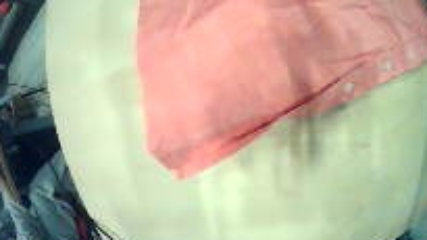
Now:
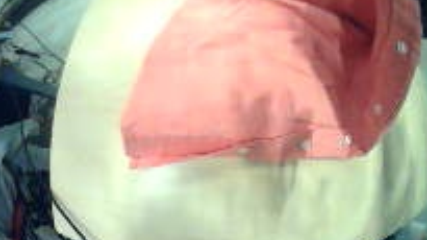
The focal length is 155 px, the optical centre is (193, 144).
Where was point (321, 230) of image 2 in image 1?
out of view
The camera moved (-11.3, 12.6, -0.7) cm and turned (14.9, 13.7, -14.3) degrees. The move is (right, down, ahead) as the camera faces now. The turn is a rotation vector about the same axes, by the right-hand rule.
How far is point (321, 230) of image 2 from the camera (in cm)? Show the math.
Same point in image 1: out of view, so can't triangulate
Estimated depth ≈ 16.2 cm
